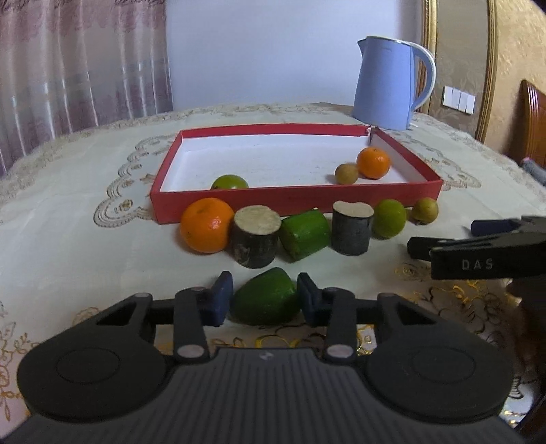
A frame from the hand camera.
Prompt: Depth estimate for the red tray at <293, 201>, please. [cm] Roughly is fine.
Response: 22 centimetres

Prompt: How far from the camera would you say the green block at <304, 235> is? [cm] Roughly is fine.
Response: 18 centimetres

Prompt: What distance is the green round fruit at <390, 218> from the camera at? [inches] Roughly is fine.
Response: 8 inches

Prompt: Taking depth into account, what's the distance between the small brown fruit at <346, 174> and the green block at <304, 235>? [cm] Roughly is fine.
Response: 13 centimetres

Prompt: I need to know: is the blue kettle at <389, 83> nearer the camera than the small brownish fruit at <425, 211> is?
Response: no

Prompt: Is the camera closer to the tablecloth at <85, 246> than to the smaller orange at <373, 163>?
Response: yes

